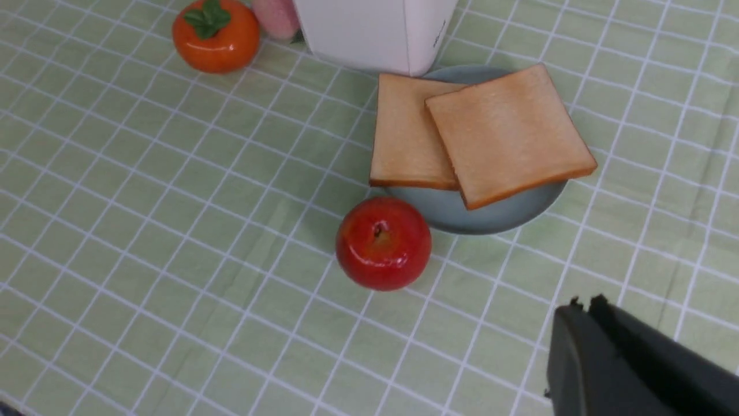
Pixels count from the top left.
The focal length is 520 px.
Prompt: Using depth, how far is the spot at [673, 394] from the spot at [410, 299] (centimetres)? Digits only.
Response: 38.4

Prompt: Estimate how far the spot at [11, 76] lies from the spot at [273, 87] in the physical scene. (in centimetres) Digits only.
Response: 34.4

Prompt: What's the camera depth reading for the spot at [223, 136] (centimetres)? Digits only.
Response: 56.3

